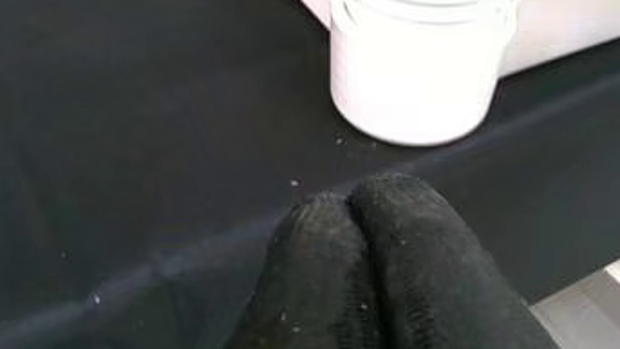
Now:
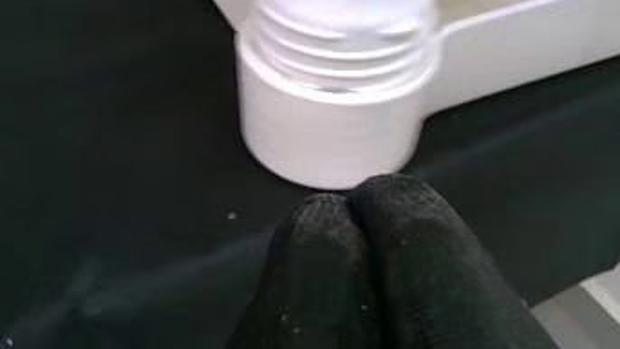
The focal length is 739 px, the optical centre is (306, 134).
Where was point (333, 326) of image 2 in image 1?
on the gripper
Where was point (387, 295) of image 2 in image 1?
on the gripper
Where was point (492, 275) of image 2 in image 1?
on the gripper
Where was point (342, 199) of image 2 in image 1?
on the gripper
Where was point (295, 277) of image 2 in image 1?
on the gripper
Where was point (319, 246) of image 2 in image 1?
on the gripper
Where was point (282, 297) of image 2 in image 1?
on the gripper
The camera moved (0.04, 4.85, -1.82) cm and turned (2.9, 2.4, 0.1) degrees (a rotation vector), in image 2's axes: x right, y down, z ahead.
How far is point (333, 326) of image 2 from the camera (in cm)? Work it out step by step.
Same point in image 1: it moves with the camera, so can't triangulate
Estimated depth ≈ 6.6 cm
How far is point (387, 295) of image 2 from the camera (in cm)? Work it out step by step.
Same point in image 1: it moves with the camera, so can't triangulate
Estimated depth ≈ 7.2 cm
